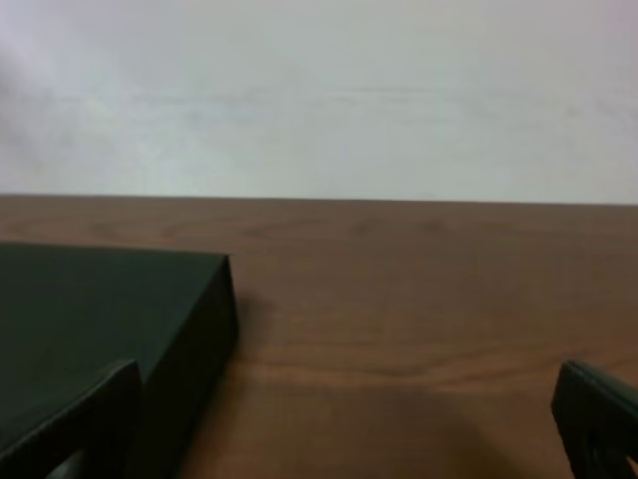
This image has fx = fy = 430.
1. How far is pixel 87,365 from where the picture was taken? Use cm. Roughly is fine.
approx. 24 cm
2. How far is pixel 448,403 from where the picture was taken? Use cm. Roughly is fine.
approx. 30 cm
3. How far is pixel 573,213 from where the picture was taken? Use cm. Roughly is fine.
approx. 57 cm
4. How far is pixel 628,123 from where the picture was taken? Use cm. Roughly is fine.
approx. 54 cm
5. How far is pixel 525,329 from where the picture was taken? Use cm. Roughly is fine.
approx. 37 cm
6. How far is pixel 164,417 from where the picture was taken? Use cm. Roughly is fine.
approx. 24 cm
